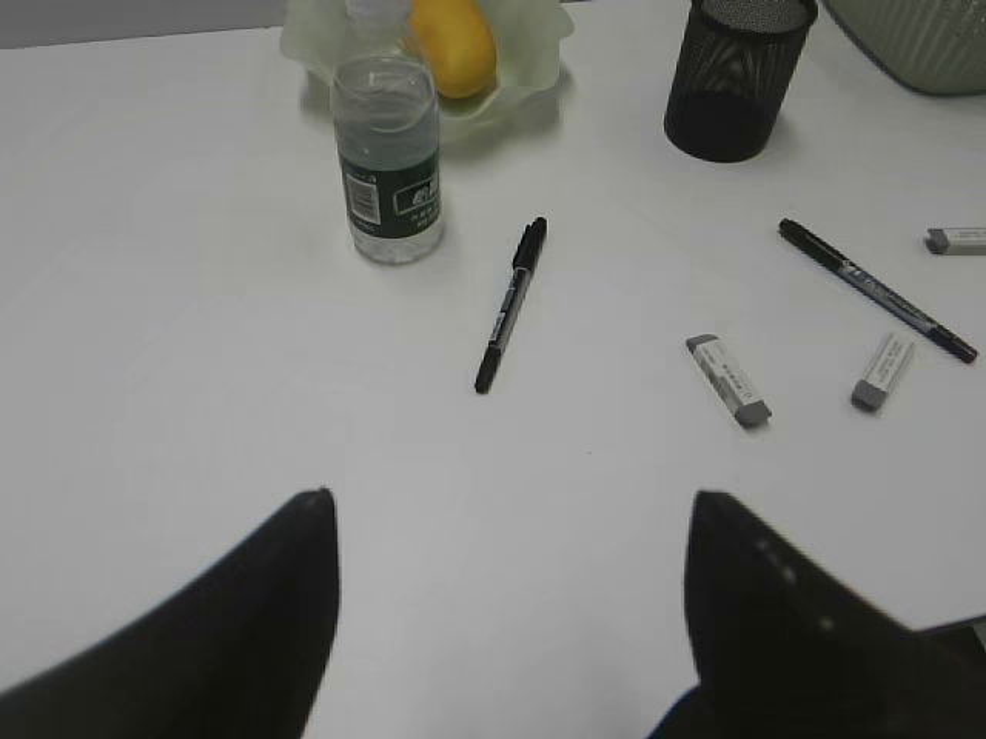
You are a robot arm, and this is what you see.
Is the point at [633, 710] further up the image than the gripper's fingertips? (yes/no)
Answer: no
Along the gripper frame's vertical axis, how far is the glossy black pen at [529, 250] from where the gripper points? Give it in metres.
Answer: down: 0.043 metres
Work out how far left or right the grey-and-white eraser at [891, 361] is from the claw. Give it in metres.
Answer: right: 0.220 metres
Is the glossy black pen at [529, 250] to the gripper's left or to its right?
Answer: right
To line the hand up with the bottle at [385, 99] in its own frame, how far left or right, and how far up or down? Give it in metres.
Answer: left: 0.060 metres / up: 0.050 metres
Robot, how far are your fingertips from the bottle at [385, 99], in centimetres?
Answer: 32.0 centimetres
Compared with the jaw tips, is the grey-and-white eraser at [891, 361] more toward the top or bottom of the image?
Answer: top
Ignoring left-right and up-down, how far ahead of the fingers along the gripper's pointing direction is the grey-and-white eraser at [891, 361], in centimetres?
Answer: 29.9 centimetres
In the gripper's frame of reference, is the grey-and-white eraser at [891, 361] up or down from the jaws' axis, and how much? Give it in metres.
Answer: down: 0.091 metres
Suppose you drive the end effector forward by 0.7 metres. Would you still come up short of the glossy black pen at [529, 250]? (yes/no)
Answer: no
